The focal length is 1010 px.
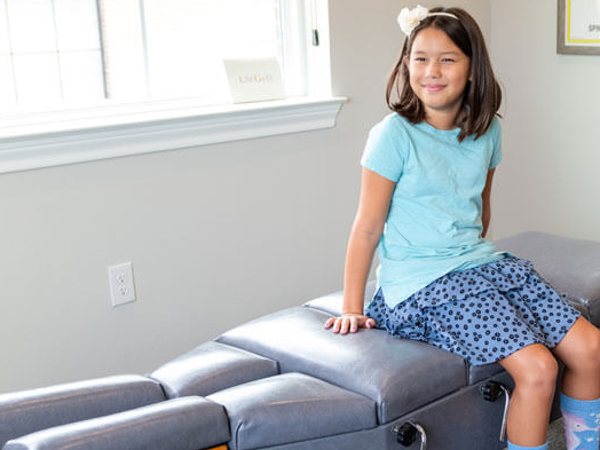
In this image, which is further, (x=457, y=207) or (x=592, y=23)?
(x=592, y=23)

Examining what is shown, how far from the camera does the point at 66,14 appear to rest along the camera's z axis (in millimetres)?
2689

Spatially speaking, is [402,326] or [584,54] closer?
[402,326]

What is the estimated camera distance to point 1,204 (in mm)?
2487

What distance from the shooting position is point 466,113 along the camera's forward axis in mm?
2073

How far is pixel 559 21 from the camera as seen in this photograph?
3332 mm

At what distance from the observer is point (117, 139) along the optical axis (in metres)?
2.65

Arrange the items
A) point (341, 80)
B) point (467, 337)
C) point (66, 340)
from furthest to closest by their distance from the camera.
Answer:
point (341, 80)
point (66, 340)
point (467, 337)

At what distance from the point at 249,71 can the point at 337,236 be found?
601 millimetres

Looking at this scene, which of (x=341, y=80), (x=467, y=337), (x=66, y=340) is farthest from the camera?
(x=341, y=80)

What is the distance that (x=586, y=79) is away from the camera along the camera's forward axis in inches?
131

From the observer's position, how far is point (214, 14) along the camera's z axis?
2.97 m

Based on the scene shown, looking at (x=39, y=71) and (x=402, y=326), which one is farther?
(x=39, y=71)

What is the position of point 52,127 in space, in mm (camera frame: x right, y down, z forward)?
(-603, -239, 2589)

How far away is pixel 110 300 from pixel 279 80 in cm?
84

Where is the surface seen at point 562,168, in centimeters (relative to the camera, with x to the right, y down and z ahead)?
(92, -20, 347)

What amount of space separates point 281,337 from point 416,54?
24.7 inches

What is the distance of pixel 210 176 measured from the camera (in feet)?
9.43

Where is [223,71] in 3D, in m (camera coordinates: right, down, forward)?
(-0.21, -0.44, 2.96)

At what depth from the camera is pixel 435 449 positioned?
185cm

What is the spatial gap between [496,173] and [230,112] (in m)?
1.26

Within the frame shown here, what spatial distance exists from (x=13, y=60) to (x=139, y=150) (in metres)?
0.37

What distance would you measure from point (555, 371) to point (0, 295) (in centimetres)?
135
